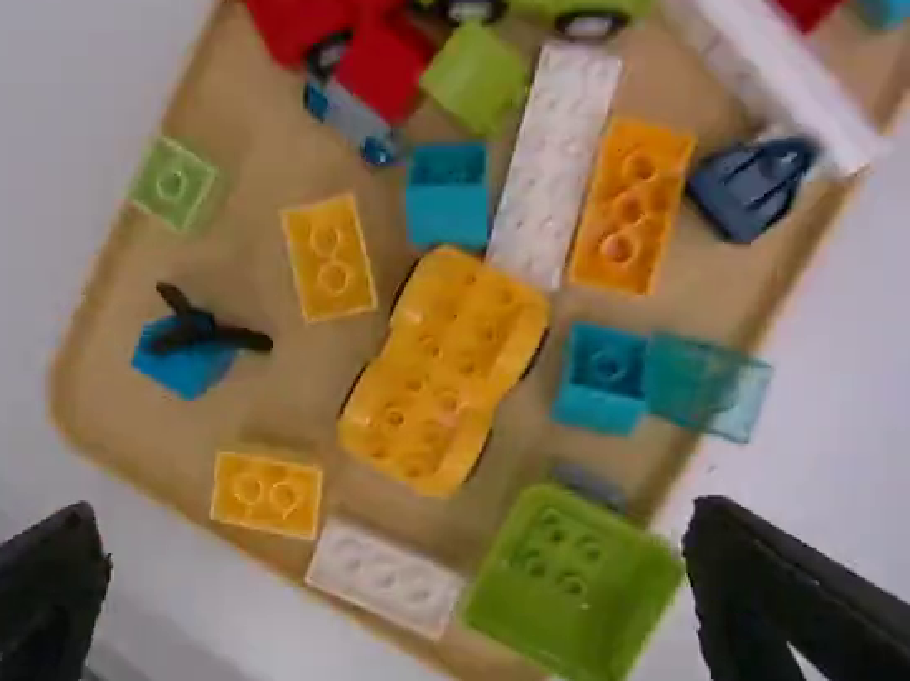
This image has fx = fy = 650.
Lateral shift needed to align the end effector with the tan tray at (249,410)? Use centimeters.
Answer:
left: 6.9
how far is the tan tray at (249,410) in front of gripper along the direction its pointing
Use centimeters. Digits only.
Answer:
18.2
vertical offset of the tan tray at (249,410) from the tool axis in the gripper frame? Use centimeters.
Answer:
down: 10.8
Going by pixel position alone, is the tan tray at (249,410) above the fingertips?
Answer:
yes
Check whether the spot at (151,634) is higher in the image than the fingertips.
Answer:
no
